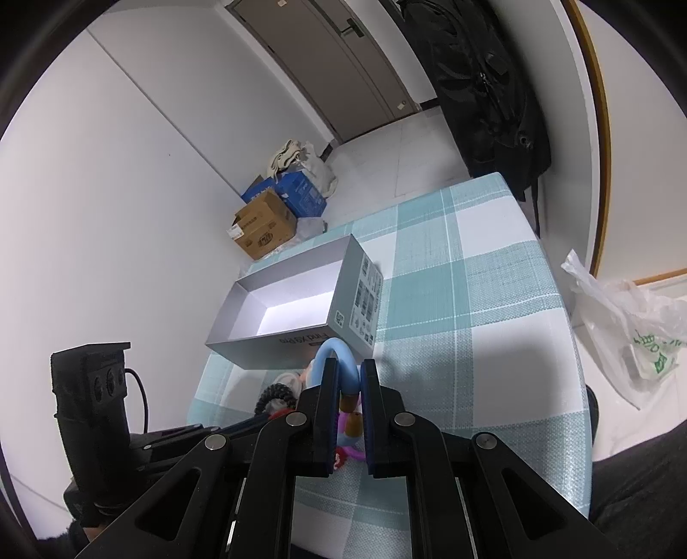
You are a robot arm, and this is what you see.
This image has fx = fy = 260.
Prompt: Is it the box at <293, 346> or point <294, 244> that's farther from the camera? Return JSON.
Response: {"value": "point <294, 244>"}

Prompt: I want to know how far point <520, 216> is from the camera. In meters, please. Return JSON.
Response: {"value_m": 0.211}

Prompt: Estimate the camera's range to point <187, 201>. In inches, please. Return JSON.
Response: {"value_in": 40.3}

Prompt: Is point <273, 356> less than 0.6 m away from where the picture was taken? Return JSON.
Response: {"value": true}

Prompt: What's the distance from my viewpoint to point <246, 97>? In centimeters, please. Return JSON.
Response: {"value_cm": 139.7}

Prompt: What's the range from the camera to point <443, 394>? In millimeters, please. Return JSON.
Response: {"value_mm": 165}

